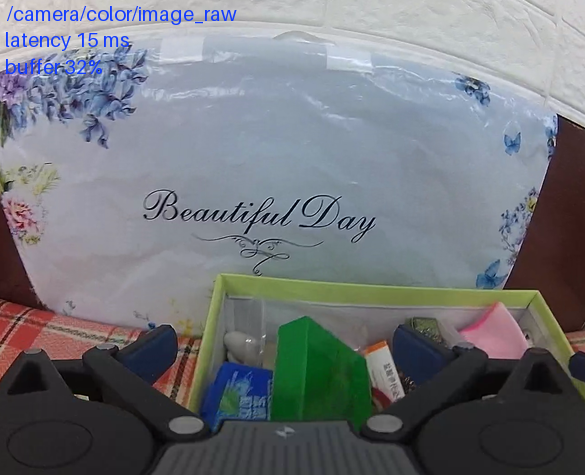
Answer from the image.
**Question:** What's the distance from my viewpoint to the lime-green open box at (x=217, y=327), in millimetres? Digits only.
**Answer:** 206

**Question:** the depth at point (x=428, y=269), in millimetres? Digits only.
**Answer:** 268

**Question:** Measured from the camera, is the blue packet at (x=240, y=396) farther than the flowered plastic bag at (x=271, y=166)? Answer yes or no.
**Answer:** no

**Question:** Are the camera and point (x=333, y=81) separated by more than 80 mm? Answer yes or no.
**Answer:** yes

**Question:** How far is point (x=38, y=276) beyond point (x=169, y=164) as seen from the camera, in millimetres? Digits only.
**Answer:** 51

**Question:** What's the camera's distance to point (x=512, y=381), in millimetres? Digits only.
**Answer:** 68

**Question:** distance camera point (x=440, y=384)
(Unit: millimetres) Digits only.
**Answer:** 74

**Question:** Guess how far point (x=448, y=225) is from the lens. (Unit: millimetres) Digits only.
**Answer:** 248

